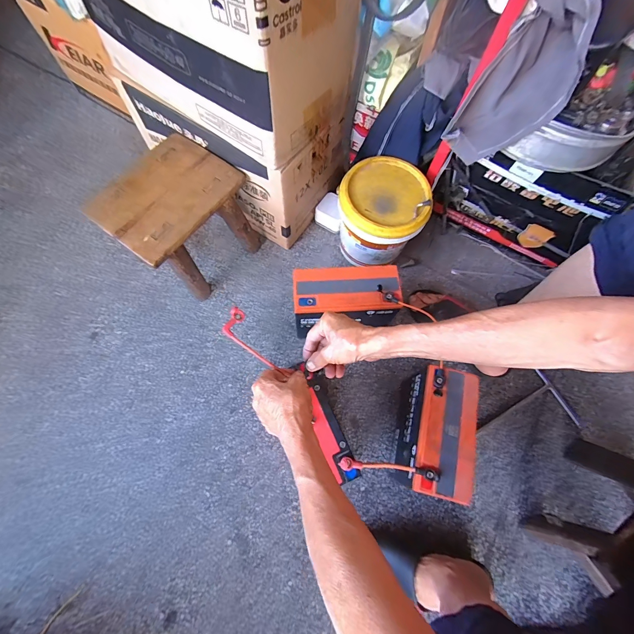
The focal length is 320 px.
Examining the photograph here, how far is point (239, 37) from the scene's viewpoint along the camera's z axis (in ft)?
1.19

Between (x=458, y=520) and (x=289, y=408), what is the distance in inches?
17.90

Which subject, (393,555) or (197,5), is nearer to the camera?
(197,5)

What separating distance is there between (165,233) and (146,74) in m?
0.27

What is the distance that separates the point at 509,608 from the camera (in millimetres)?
537

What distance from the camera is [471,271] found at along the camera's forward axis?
753mm

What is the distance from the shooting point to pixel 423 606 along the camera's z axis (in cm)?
47.8

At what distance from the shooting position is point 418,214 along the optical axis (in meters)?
0.59

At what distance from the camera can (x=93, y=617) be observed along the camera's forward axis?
0.50 m

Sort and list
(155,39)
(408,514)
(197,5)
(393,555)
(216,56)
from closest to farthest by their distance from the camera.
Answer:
(197,5) → (216,56) → (155,39) → (393,555) → (408,514)

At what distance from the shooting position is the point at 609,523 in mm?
595

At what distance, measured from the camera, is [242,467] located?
585 mm

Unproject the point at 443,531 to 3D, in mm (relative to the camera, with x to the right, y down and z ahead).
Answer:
(224, 379, 563)

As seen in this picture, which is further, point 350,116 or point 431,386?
point 350,116

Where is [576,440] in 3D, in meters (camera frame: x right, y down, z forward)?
(0.517, 0.246, 0.635)

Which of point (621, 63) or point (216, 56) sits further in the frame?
point (621, 63)

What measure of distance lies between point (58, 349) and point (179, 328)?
0.798ft

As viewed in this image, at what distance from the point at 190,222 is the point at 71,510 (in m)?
0.54

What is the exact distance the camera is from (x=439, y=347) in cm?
35.2

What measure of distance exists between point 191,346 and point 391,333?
454mm

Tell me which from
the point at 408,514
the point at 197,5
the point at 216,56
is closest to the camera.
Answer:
the point at 197,5

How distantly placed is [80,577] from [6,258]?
674 mm

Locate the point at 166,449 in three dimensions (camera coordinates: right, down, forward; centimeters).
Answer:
(-27.9, 24.6, 59.0)
